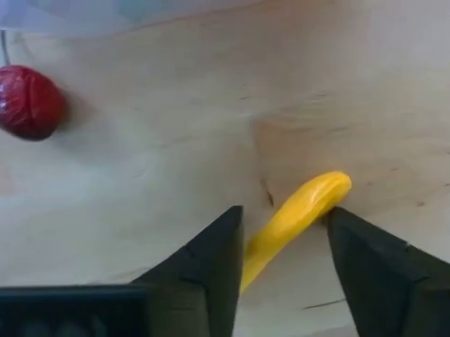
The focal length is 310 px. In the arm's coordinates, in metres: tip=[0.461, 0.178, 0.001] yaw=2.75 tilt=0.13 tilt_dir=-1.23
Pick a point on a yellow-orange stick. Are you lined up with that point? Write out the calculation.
Yellow-orange stick: at (296, 217)
Where the gripper would land: (295, 219)
Offset right in the image: about 0.000 m
Offset up in the image: about 0.004 m
Image right, in the arm's axes = (cos(yaw), sin(yaw)) = (cos(2.75), sin(2.75)) = (-0.924, 0.382)
Image up, in the arm's axes = (-sin(yaw), cos(yaw)) = (-0.382, -0.924)
Move = offset right * image right + offset up * image up = 0.000 * (-0.924, 0.382) + 0.004 * (-0.382, -0.924) = (-0.002, -0.004) m
Target = tip + move = (0.461, 0.178) + (-0.002, -0.004) = (0.459, 0.174) m
Distance to move = sqrt((-0.002)^2 + (-0.004)^2) = 0.004 m
Lined up (within 0.02 m)? 0.004 < 0.02, so yes
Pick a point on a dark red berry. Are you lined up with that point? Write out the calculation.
Dark red berry: at (22, 101)
Where the gripper would land: (295, 219)
Offset right in the image: about -0.083 m
Offset up in the image: about 0.042 m
Image right, in the arm's axes = (cos(yaw), sin(yaw)) = (cos(2.75), sin(2.75)) = (-0.924, 0.382)
Image up, in the arm's axes = (-sin(yaw), cos(yaw)) = (-0.382, -0.924)
Move = offset right * image right + offset up * image up = -0.083 * (-0.924, 0.382) + 0.042 * (-0.382, -0.924) = (0.061, -0.071) m
Target = tip + move = (0.461, 0.178) + (0.061, -0.071) = (0.522, 0.107) m
Distance to move = sqrt(0.061^2 + (-0.071)^2) = 0.094 m
Lined up (within 0.02 m)? 0.094 >= 0.02, so no
